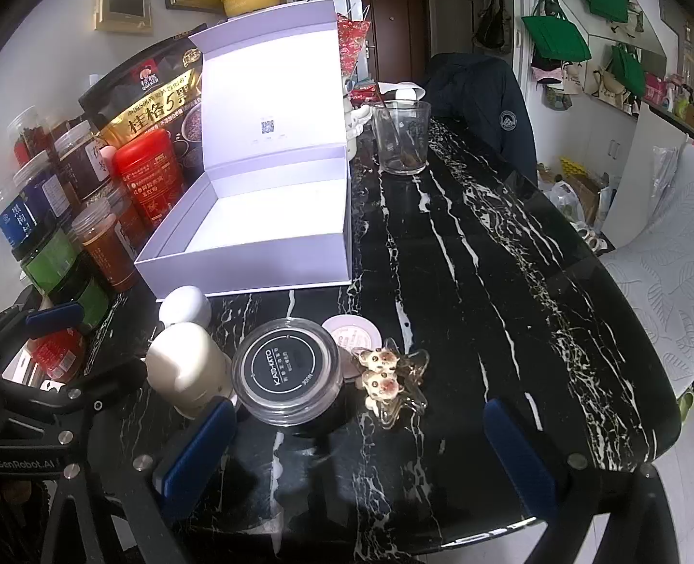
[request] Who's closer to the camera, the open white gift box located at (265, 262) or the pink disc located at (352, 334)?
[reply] the pink disc
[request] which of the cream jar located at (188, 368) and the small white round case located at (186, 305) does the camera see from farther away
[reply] the small white round case
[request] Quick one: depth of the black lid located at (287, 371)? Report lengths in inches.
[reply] 6.2 in
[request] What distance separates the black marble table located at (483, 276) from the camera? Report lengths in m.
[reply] 0.266 m
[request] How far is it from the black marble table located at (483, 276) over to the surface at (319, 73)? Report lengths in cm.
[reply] 36.3 cm
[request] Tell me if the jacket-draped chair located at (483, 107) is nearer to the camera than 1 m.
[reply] yes
